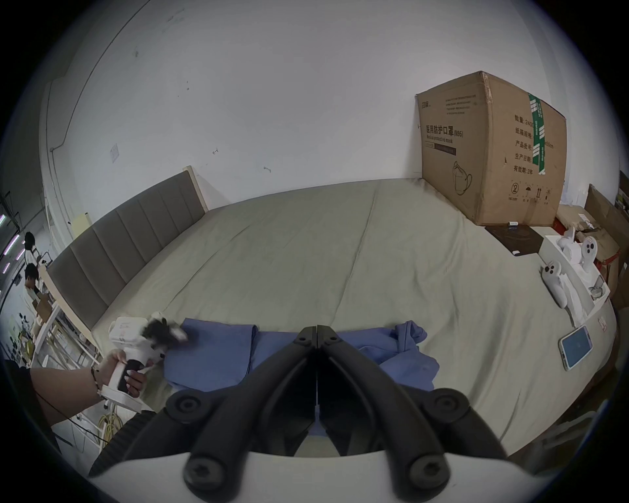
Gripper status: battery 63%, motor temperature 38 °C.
Operator: From the camera's viewpoint, is the point at (216, 198) closer in than the point at (385, 141)? (yes/no)
Robot: No.
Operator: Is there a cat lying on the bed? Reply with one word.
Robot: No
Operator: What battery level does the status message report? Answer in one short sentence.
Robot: The battery level is 63%.
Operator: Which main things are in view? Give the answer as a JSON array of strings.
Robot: ["cardboard box", "bed", "grey headboard", "blue cloth", "black gripper", "white handheld controllers", "phone-like device", "hand", "white wall"]
Operator: Tell me how far into the scene the point at (237, 103) sits, measured from the camera. Use centimetres. Number only.
Robot: 81.3
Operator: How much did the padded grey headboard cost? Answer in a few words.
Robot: Can't tell from the photo.
Operator: Compare the depth of the point at (297, 223) and the shirt at (211, 354); which is closer to the camera?
Robot: shirt at (211, 354)
Operator: Tell me the distance from the camera to the point at (290, 379). Use centimetres. Number only.
Robot: 6.4
